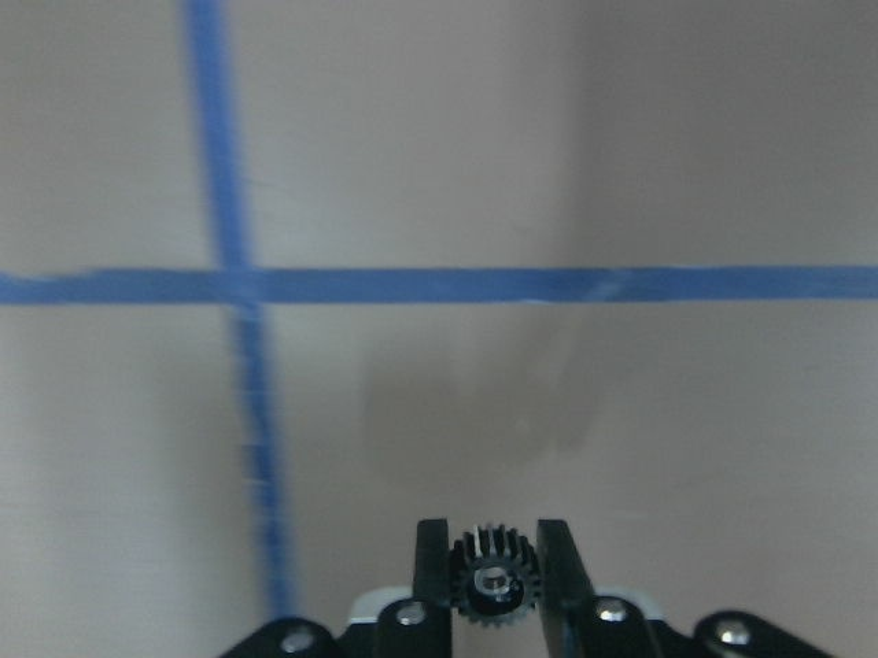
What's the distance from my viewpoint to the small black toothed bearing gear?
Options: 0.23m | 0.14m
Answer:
0.14m
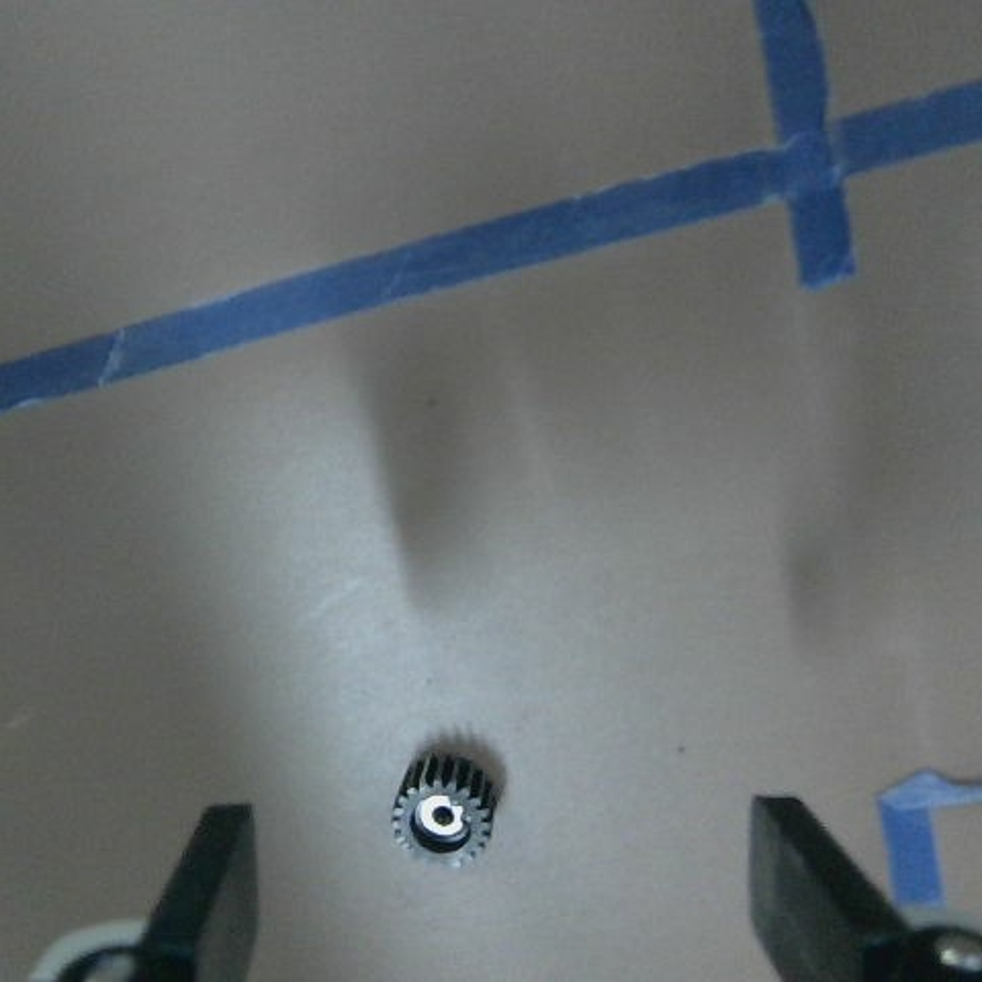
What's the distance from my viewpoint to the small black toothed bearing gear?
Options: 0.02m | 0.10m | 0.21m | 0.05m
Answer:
0.21m
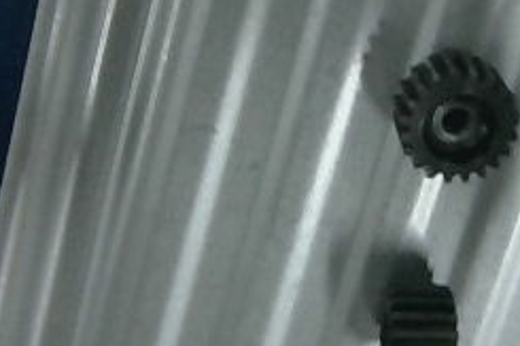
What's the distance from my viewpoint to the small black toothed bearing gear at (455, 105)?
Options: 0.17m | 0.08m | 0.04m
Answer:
0.17m
